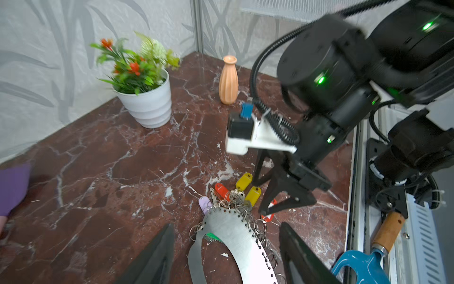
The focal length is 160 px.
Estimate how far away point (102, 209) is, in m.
0.311
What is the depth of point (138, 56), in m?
0.344
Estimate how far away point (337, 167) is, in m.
0.388
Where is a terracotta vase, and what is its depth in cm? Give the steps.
Location: (229, 76)
Endpoints: (219, 79), (237, 79)
Span in the image = 237 - 219 = 18 px
Actual span ≈ 5.4 cm
Distance = focal length * actual span / span in the image = 160 * 5.4 / 18 = 48.0 cm
